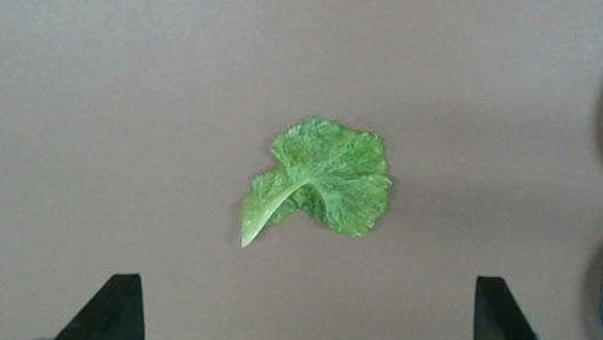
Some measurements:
The approach-axis offset between the TCP and the lettuce is 41.4 centimeters.
